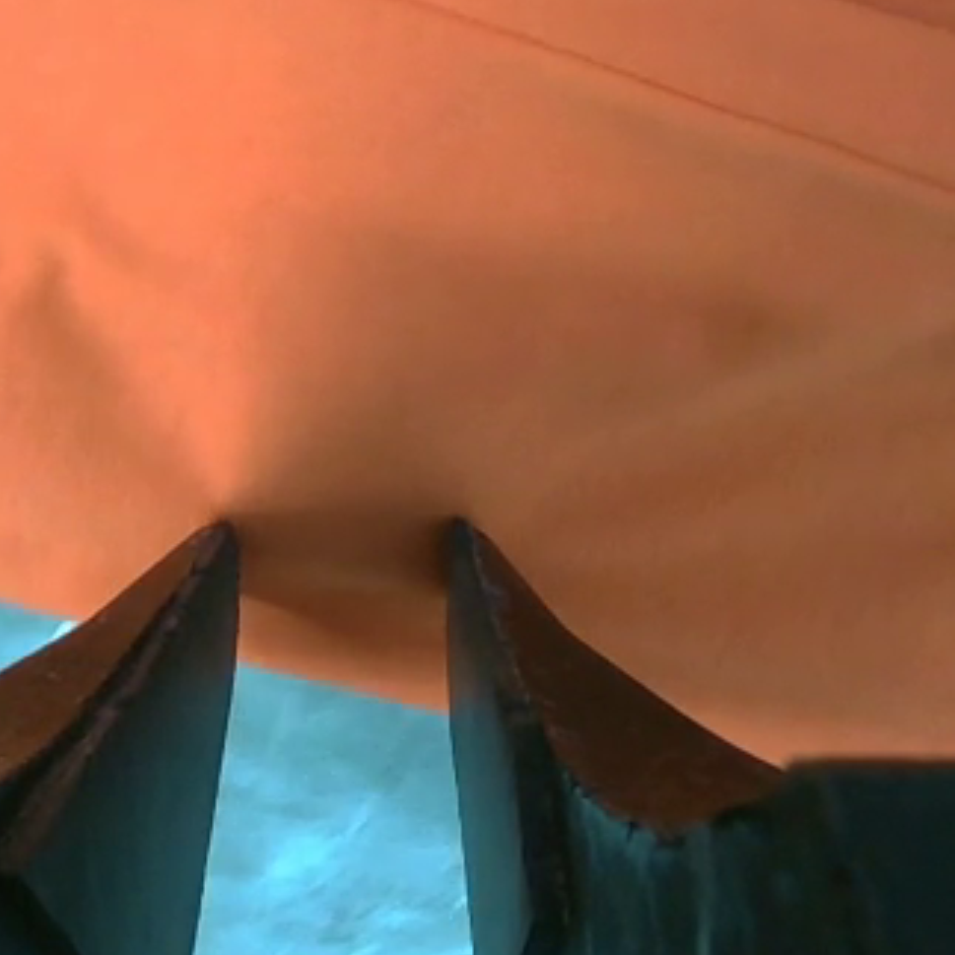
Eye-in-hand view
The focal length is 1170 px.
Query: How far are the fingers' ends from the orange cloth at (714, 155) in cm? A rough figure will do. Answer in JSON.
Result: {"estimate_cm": 7}
